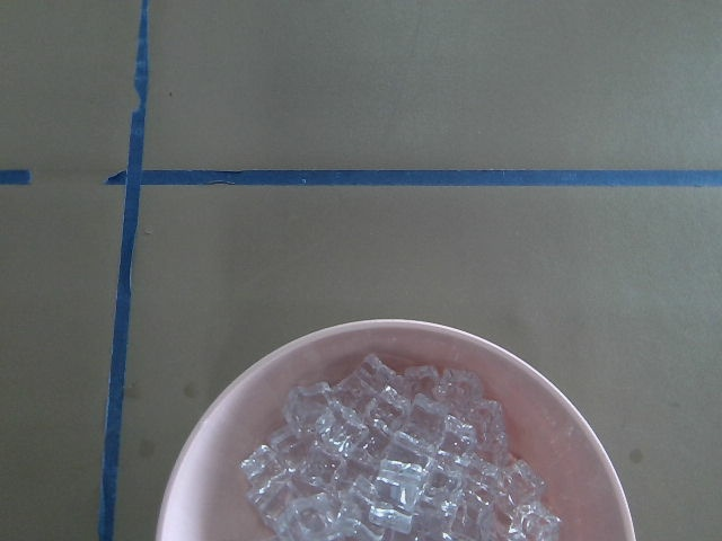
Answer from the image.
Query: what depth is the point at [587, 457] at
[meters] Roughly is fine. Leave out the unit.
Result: 0.23
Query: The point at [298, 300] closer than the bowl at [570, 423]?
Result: No
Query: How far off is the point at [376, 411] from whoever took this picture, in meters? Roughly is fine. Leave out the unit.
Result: 0.28
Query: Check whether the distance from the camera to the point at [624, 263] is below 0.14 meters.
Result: No
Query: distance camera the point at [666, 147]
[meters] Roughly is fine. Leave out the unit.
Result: 0.33
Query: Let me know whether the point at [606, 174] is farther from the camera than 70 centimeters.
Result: No
